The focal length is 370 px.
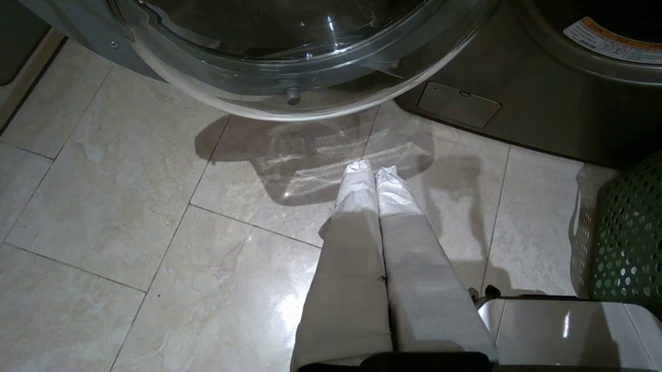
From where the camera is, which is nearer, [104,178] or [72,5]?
[72,5]

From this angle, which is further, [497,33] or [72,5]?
[497,33]

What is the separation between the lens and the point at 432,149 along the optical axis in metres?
0.900

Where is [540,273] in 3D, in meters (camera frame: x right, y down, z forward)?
(0.471, 0.197, 0.799)

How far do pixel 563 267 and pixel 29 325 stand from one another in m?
1.173

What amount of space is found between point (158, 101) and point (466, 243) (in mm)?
837

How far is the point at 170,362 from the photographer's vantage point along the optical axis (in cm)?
74.9

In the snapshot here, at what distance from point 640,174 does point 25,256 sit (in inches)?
52.24

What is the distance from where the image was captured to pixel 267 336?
0.765m

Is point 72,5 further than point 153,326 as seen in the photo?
No

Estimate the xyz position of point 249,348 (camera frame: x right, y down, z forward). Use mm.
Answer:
(-171, 342, 758)

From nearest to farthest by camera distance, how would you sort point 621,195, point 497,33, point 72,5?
point 72,5
point 497,33
point 621,195

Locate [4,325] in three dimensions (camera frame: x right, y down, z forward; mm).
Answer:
(-690, 295, 773)

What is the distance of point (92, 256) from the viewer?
32.24 inches

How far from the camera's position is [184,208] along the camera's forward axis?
0.853 m

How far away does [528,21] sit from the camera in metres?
0.582

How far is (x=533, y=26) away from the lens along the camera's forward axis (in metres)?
0.589

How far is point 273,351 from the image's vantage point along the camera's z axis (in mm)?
756

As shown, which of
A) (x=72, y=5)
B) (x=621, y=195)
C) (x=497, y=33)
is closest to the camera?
(x=72, y=5)

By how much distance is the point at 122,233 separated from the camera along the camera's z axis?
32.87 inches

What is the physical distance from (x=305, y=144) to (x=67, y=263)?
0.598m

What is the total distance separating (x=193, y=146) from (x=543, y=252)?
867 millimetres

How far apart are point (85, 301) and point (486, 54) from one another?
960 mm
